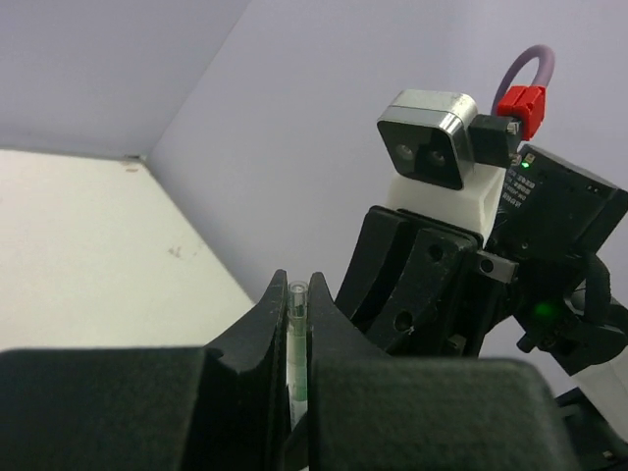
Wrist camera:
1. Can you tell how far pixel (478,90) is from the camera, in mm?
627
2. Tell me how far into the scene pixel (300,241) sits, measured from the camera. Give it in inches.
31.0
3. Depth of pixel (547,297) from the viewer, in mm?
238
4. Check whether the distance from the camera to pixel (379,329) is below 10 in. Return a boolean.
true
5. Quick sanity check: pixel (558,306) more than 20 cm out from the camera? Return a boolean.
true
